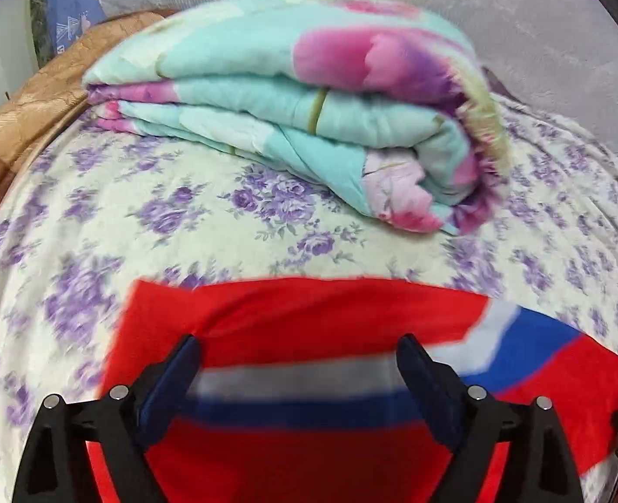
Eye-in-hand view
**Question:** Can you tell me which is farther away, point (328, 282) or point (330, 186)?
**Answer:** point (330, 186)

**Question:** From where this photo was taken, how far away is the purple-flowered sheet at (82, 250)?
**Answer:** about 0.14 m

**Question:** Depth order question: does point (282, 178) come after point (221, 367) going away from the camera?
**Answer:** yes

**Question:** Along the viewing direction, how far away is point (184, 344)?
**Answer:** about 0.10 m

**Question:** What's the distance between the purple-flowered sheet at (82, 250) and point (221, 367)?
**Answer:** about 0.14 m

